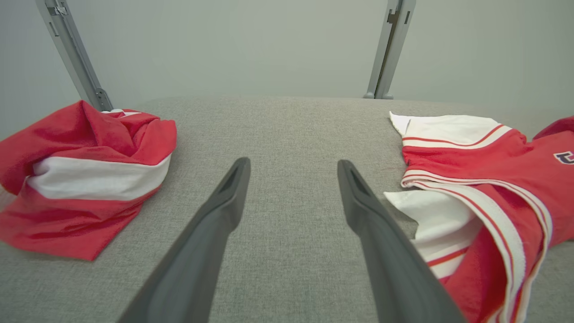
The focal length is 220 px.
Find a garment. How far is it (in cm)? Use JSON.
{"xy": [84, 162], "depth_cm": 15.6}
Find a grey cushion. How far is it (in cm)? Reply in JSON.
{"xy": [293, 278], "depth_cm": 15.9}
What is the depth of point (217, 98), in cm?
41.2
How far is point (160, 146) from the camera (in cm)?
21.6
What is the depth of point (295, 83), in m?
0.774
